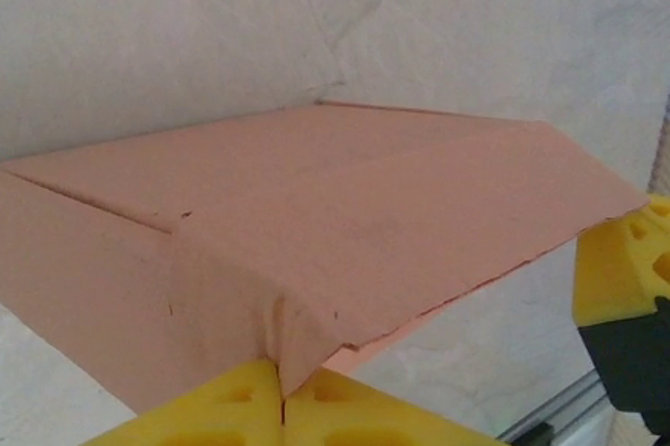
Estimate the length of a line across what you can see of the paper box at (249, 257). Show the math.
True size: about 19.2 cm
Opposite edges: (2, 302), (632, 188)
Apparent size = sqrt((632 - 2)^2 + (302 - 188)^2) = 640 px
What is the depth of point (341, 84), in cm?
27.4
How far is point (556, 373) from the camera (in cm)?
54.9
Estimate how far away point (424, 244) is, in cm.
11.0
